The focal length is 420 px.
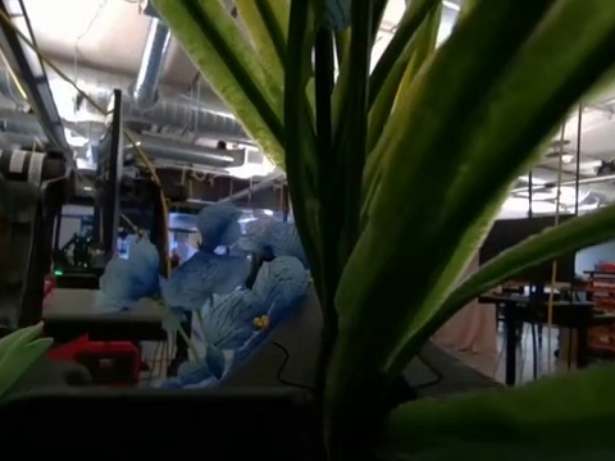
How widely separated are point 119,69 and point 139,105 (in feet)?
1.210

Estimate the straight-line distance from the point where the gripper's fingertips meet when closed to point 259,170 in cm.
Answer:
530.4

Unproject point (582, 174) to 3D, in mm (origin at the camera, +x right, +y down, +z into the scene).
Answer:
(3059, -621, 4679)

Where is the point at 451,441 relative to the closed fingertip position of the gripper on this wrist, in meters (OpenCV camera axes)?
(0.010, 0.007, -0.059)

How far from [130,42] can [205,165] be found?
175.0 cm

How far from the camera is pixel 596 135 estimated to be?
4.331 m

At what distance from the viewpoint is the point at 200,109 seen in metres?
4.481

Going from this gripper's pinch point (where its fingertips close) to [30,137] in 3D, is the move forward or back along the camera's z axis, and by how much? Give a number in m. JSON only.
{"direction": "forward", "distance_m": 4.379}

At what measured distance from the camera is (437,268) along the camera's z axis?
69 mm

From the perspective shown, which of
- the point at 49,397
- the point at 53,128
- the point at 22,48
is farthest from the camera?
the point at 53,128

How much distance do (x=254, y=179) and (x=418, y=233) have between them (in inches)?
210.29

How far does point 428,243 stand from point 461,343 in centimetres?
523.0

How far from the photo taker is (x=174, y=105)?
14.375ft

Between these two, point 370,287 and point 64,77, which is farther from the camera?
point 64,77

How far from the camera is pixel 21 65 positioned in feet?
11.262

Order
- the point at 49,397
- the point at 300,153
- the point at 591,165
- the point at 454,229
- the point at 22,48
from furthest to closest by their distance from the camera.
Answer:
1. the point at 591,165
2. the point at 22,48
3. the point at 300,153
4. the point at 454,229
5. the point at 49,397

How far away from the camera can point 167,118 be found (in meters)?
4.398

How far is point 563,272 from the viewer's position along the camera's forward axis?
240.2 cm

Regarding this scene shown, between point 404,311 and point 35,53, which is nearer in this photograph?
point 404,311

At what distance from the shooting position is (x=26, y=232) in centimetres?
41.0

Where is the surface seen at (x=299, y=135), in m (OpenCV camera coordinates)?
(-0.002, -0.020, 0.086)

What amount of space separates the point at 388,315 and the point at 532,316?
9.285ft

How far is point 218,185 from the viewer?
5.235 meters

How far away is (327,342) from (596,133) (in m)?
5.265

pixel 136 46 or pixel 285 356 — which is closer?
pixel 285 356

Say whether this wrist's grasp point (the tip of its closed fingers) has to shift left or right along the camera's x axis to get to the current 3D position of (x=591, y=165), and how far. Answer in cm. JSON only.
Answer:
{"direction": "right", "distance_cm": 315.3}

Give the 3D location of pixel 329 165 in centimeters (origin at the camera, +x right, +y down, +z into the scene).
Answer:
(0.4, -1.3, 8.6)
